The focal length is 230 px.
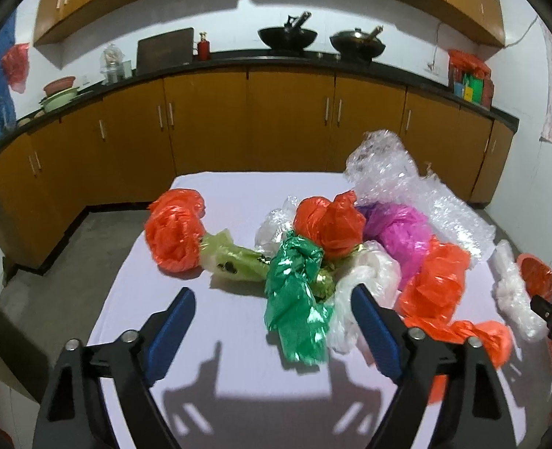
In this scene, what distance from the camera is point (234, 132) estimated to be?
96.8 cm

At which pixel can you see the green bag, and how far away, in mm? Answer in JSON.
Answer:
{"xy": [297, 301], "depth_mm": 144}

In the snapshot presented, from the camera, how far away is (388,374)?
0.062 meters

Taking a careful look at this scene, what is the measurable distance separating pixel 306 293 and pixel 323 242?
0.179 ft

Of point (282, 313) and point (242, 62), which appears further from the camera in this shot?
point (242, 62)

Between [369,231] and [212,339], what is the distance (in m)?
0.214

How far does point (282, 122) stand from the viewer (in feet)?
3.109

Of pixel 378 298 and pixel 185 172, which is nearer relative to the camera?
pixel 378 298

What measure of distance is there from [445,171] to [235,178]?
135.1 cm

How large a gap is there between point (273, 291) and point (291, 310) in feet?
0.061

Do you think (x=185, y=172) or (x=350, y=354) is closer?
(x=350, y=354)

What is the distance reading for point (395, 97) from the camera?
2.815 ft

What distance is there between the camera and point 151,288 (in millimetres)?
207

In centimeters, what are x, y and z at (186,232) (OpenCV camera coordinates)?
(-8.8, 0.8, 20.9)

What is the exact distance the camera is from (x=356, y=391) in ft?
0.447

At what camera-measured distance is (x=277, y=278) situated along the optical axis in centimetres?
15.6

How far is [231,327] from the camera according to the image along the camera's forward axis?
0.605ft

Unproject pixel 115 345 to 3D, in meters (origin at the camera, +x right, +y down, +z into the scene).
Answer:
(-0.059, 0.044, 0.059)

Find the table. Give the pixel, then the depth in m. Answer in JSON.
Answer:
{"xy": [238, 386], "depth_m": 0.142}
